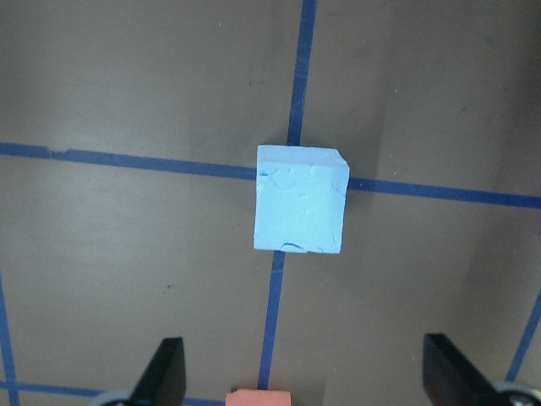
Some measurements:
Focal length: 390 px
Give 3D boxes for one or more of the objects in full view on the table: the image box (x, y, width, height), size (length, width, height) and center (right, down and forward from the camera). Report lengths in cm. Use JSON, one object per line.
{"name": "light blue block", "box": [254, 145, 95, 109], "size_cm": [6.3, 5.8, 6.0], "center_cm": [1.9, -0.7, 28.4]}

